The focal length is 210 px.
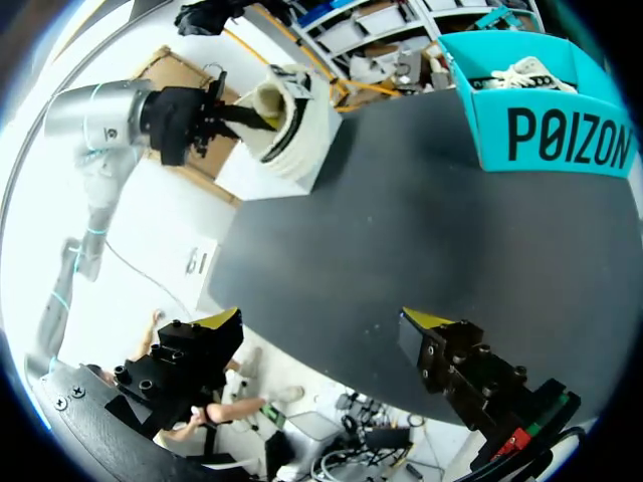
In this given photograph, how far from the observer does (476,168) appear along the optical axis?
277 millimetres

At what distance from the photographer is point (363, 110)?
54.9 cm

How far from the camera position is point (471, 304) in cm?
21.7

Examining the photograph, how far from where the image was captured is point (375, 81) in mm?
1866

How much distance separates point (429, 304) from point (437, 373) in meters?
0.223

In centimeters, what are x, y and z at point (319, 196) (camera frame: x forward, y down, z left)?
(49.9, -10.0, 0.3)

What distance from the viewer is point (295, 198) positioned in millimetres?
558

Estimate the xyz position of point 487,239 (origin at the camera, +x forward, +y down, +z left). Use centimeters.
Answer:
(23.3, 0.2, -23.5)

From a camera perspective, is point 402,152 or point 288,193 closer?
point 402,152

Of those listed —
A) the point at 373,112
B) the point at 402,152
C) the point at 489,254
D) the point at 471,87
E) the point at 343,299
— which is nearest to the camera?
the point at 471,87

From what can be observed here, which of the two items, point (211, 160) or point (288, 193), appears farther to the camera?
point (211, 160)

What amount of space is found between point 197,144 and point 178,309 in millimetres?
1540

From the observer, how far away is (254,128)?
246 millimetres

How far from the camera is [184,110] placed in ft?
0.544

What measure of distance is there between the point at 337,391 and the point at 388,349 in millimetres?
849

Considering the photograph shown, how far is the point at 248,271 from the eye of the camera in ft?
1.842

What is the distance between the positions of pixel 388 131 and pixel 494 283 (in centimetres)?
40.4

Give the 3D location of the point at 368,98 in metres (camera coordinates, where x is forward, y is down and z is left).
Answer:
(1.793, -1.418, -0.478)

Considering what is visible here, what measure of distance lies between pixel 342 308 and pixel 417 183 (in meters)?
0.256

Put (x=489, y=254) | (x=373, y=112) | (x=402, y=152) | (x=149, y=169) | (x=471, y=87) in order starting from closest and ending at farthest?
(x=471, y=87) < (x=489, y=254) < (x=402, y=152) < (x=373, y=112) < (x=149, y=169)

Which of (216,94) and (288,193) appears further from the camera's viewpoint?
(288,193)

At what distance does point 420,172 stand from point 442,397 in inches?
14.53

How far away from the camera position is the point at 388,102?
0.493m
